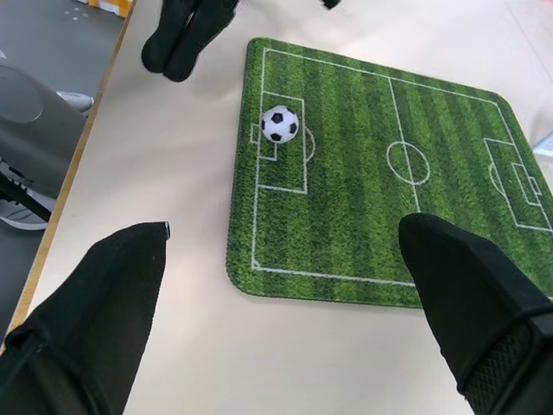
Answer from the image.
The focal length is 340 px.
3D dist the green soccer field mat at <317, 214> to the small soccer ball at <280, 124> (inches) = 2.2
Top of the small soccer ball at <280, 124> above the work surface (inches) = 0.9
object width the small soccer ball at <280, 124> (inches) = 0.8
